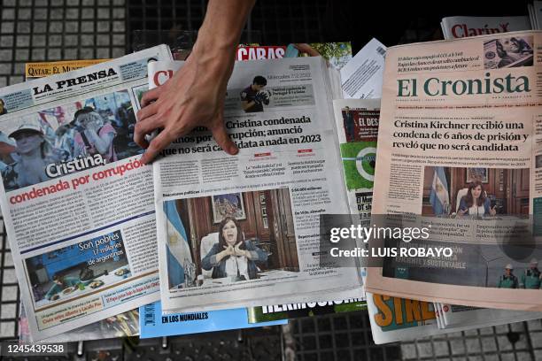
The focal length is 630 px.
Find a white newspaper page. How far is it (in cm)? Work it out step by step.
Location: (254, 195)
Edges: (219, 307), (297, 59)
Span in pixels = √((297 − 219)² + (307 − 59)²) = 260 px
Physical span ≈ 37.0 cm
Depth = focal length × physical span ÷ span in pixels = 630 × 37.0 ÷ 260 = 89.7 cm
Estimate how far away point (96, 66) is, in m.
0.940
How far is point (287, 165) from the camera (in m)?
0.916
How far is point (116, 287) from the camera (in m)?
0.907
